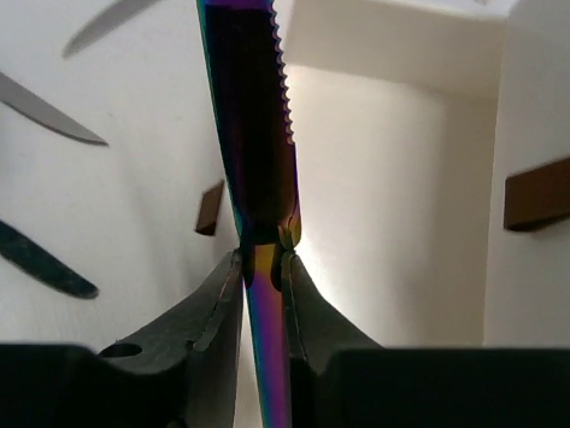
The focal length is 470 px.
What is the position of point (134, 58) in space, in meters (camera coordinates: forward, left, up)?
(0.378, 0.121, 0.125)

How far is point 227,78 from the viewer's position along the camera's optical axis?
0.11 meters

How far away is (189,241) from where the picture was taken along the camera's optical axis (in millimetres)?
341

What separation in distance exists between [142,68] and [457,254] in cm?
27.7

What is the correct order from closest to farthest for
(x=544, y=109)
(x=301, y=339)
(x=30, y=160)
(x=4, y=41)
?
(x=301, y=339), (x=544, y=109), (x=30, y=160), (x=4, y=41)

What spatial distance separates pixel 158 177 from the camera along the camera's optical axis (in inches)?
13.87

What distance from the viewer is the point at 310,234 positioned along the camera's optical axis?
0.862ft

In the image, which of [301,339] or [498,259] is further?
[498,259]

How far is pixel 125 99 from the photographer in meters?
0.37

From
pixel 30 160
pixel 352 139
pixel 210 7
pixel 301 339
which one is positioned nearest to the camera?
pixel 301 339

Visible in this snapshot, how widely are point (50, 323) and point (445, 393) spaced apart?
334 millimetres

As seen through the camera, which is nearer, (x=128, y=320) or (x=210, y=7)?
(x=210, y=7)

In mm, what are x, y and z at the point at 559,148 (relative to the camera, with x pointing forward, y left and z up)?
(166, -97, 23)

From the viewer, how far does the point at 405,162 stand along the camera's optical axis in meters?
0.28

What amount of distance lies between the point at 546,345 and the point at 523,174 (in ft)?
0.20

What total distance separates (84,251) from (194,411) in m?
0.30

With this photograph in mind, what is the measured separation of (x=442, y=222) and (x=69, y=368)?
0.26 metres

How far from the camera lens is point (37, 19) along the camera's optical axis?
0.38m

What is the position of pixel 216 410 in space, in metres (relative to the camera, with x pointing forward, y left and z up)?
(0.084, 0.012, -0.035)

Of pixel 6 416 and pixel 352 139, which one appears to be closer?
pixel 6 416

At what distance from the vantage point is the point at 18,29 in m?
0.37

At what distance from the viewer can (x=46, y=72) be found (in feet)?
1.20

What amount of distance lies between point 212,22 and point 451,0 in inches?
15.74
